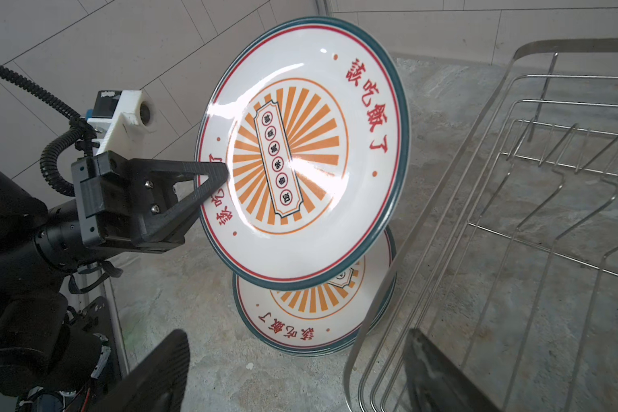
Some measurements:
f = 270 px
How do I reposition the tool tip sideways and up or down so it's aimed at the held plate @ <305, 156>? Right by 1.5 centimeters, then up by 1.9 centimeters.
